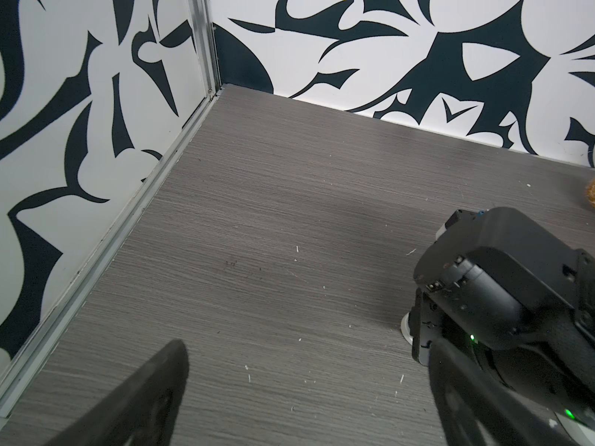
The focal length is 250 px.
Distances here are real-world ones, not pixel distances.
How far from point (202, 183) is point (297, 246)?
19.9 cm

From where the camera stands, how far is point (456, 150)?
0.565m

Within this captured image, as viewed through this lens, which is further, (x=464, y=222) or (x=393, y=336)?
(x=393, y=336)

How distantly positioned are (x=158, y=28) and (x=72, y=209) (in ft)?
1.051

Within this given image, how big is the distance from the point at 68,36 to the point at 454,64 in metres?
0.660

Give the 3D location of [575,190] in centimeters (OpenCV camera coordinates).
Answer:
(62.0, -6.7, 53.3)

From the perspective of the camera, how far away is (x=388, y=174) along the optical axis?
50.1 cm

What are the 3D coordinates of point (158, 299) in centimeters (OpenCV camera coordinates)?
(-17.9, 9.1, 33.2)

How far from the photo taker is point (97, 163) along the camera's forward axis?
1.246 ft

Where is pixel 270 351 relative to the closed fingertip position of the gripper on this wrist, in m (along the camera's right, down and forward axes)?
(-0.035, 0.100, 0.217)

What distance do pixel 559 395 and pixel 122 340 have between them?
390mm

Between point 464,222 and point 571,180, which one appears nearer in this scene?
point 464,222

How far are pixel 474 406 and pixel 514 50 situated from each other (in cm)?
67.8

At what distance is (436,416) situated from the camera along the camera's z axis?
0.294m

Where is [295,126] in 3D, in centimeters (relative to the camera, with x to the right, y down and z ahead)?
(-0.2, -20.4, 55.1)

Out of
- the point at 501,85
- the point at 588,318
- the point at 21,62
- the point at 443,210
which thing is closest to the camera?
the point at 588,318

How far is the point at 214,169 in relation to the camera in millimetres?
458

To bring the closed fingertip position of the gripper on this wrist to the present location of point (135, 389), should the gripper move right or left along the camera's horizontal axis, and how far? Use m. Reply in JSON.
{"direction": "left", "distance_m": 0.047}

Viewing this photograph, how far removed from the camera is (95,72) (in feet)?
1.125

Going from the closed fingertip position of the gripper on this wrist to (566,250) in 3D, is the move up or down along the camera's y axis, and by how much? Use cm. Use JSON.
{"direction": "up", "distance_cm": 3.3}

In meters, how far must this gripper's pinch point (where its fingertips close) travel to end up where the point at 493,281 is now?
0.112

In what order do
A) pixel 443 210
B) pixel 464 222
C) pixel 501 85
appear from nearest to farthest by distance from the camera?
1. pixel 464 222
2. pixel 443 210
3. pixel 501 85

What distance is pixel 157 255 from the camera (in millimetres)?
363

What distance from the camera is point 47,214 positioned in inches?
12.87

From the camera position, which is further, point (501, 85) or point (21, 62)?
point (501, 85)

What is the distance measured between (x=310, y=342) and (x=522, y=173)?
595mm

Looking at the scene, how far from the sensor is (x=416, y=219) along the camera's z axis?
0.443 m
